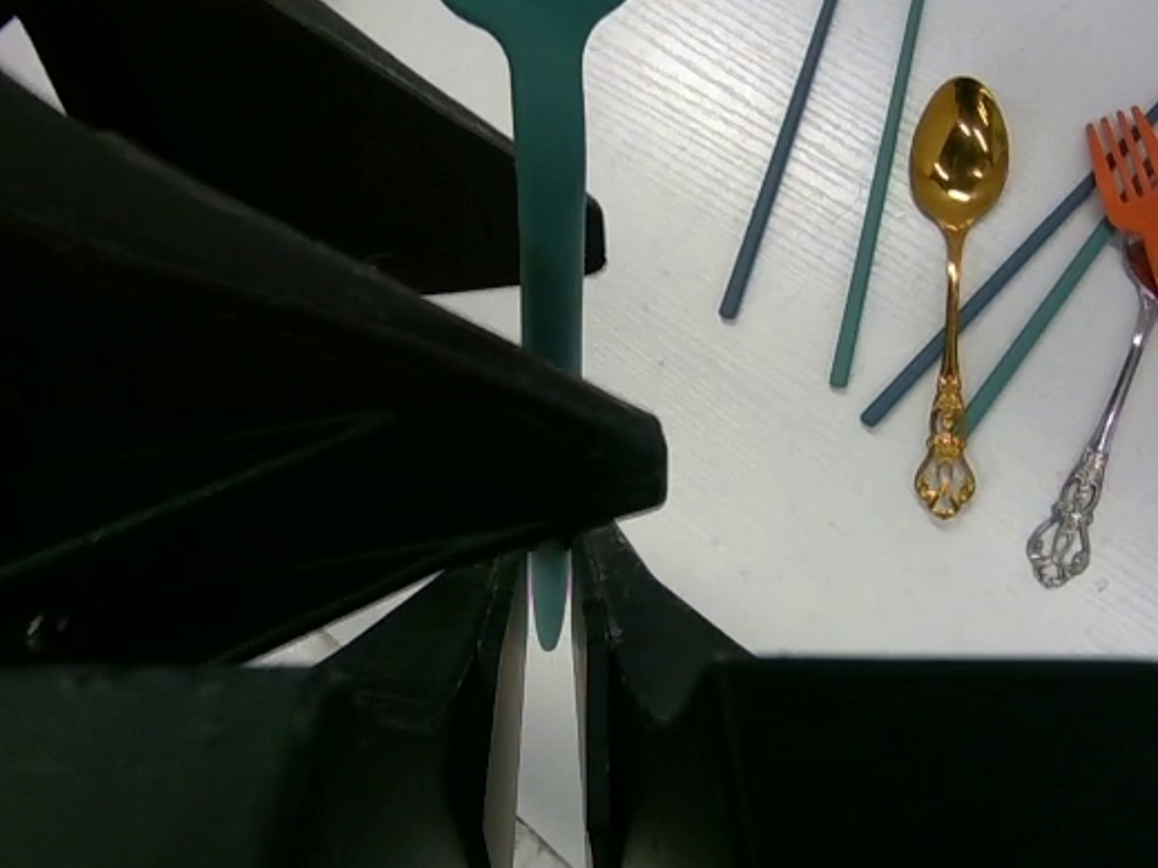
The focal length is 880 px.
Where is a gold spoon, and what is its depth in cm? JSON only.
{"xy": [960, 152], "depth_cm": 32.2}
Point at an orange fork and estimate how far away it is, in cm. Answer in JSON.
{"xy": [1139, 190], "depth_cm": 31.0}
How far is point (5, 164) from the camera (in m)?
0.063
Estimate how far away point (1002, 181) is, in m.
0.326
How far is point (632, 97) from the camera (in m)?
0.383
